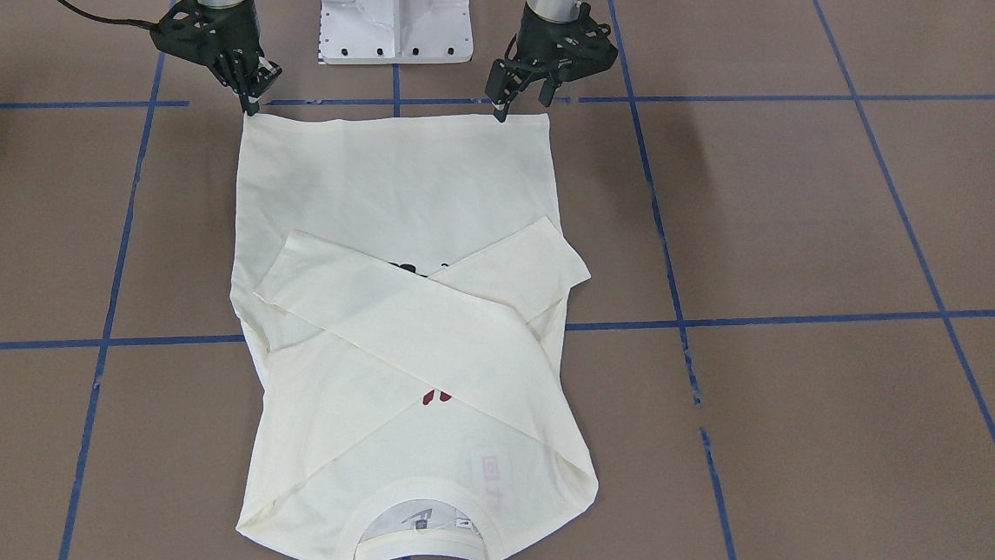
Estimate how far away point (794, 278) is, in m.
0.894
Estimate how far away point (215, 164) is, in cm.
93.1
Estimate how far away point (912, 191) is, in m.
0.972
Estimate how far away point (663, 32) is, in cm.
108.9
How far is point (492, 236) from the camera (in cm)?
89.7
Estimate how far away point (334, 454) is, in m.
0.756
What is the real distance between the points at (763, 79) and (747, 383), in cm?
56.3
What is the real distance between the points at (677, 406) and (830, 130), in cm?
57.6
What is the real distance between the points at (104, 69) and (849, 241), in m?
1.233
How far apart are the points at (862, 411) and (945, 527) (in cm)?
15.7
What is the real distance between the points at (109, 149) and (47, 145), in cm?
9.4
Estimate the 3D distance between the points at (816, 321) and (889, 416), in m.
0.149
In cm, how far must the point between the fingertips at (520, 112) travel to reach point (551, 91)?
5.3
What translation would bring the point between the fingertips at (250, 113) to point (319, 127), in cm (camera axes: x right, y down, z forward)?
9.2, 0.9, 5.8
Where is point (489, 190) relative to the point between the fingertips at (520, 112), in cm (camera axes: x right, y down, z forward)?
-4.6, 11.6, 2.3
